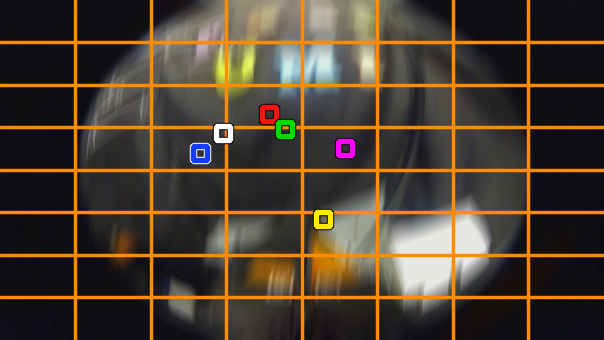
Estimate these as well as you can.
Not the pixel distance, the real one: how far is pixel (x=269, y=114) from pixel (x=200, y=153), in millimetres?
Roughly 563 millimeters
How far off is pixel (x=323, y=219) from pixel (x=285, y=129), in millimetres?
Roughly 866 millimeters
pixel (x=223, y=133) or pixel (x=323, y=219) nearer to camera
Pixel (x=223, y=133)
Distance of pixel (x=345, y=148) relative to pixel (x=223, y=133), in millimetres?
Roughly 774 millimeters
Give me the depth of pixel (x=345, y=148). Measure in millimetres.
Roughly 922 millimeters
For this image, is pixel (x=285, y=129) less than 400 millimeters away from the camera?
No
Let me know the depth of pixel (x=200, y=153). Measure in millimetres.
Roughly 857 millimeters
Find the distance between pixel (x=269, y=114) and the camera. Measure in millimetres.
Roughly 780 millimeters
